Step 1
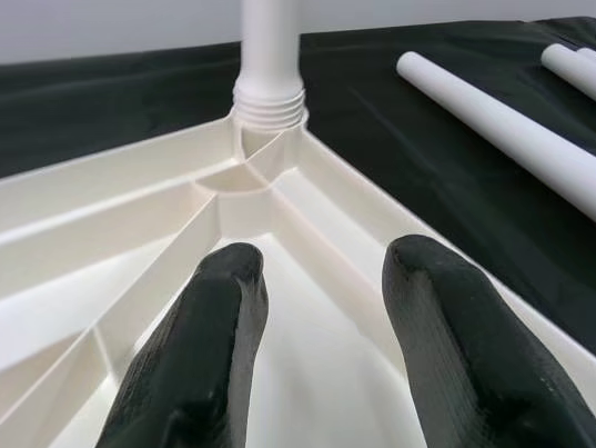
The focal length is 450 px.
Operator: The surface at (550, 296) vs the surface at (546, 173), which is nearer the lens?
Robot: the surface at (550, 296)
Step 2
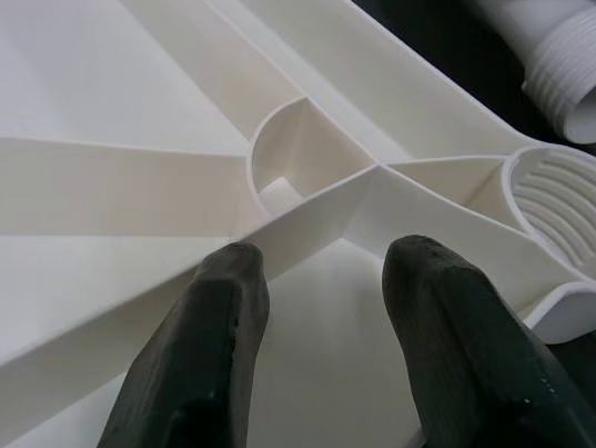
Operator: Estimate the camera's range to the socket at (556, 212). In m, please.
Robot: 0.144 m
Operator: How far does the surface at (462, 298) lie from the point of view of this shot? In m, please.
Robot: 0.068 m
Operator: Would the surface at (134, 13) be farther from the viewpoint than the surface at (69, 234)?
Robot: yes
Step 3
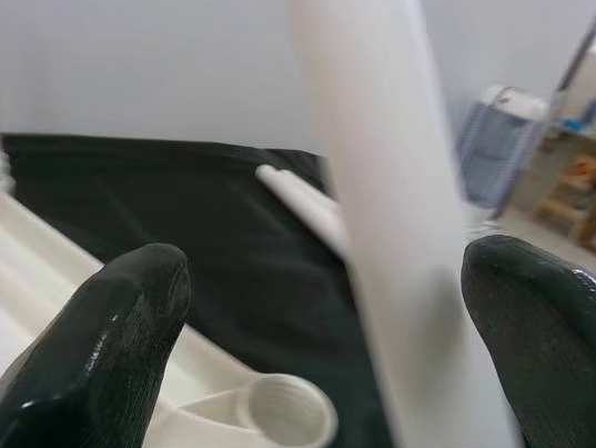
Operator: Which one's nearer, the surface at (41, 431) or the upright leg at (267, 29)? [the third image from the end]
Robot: the surface at (41, 431)
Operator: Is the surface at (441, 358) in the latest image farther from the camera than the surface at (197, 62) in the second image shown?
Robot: no
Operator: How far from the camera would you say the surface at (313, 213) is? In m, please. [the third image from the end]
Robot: 0.279 m
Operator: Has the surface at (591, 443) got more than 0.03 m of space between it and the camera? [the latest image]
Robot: yes
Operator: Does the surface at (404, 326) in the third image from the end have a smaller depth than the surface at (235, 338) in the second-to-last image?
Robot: no
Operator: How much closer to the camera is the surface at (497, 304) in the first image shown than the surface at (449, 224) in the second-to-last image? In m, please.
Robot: 0.060 m
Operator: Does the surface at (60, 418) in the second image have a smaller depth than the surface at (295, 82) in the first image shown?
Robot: yes
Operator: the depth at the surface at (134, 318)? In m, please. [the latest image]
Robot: 0.068 m
